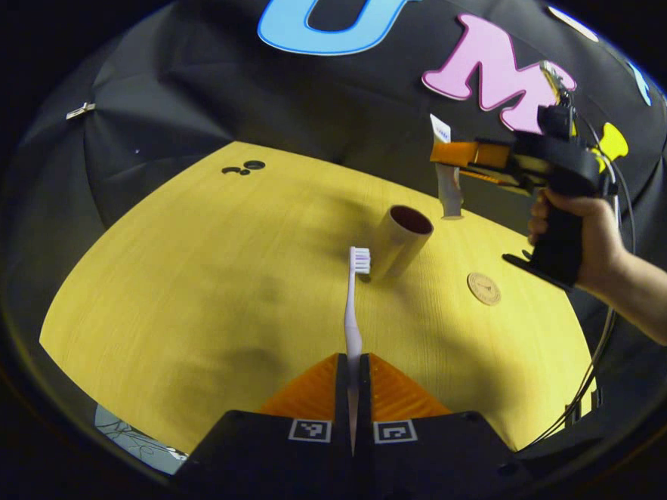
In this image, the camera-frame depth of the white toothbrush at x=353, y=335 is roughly 0.146 m.
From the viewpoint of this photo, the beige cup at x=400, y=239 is 0.317 m away.
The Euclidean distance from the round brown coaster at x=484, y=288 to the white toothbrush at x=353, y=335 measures 0.405 m.
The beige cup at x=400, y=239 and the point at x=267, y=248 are 0.197 m apart.
